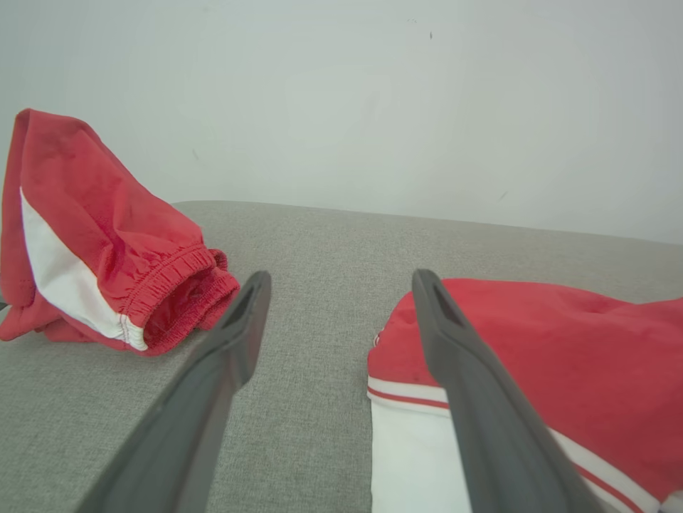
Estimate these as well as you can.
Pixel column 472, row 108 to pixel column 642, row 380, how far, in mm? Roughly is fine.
527
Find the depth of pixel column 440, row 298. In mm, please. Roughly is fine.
95
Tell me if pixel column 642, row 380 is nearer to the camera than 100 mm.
no
